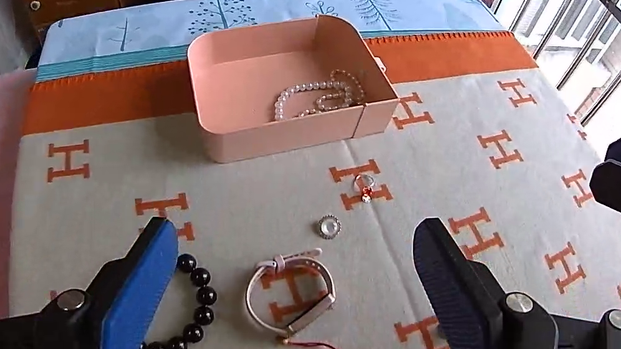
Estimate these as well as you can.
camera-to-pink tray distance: 406 millimetres
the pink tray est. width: 186 millimetres
